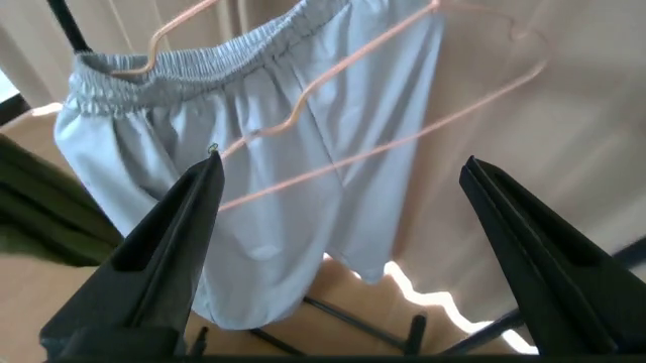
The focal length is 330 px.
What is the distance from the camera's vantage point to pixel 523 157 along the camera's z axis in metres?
0.541

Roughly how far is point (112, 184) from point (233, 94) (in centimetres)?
15.4

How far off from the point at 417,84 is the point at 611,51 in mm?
225

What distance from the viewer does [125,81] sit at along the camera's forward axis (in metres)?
0.274

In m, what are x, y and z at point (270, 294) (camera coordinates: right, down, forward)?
(-0.113, 0.248, 0.722)

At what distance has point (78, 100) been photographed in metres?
0.264

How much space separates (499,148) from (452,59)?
182 mm

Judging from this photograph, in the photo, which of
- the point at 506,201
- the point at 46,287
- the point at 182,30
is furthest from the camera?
the point at 46,287

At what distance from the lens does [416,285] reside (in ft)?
3.427

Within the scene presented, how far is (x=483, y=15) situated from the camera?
0.404 meters

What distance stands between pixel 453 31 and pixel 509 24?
2.59 inches

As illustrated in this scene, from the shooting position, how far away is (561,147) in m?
0.497

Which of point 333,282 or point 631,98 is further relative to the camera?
point 333,282

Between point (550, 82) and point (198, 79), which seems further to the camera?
point (550, 82)

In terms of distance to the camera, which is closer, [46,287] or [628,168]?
[628,168]

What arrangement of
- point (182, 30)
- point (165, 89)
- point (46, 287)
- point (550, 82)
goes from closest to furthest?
point (165, 89) < point (550, 82) < point (182, 30) < point (46, 287)

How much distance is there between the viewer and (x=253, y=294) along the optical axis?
2.275ft

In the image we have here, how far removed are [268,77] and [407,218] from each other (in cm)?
56.9

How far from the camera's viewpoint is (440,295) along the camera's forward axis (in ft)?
3.299

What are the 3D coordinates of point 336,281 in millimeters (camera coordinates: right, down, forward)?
(50, 317, 1046)

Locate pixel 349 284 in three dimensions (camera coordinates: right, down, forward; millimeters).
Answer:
(92, 326, 1044)

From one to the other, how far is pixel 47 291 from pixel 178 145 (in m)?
1.054

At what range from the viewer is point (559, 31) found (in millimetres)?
384
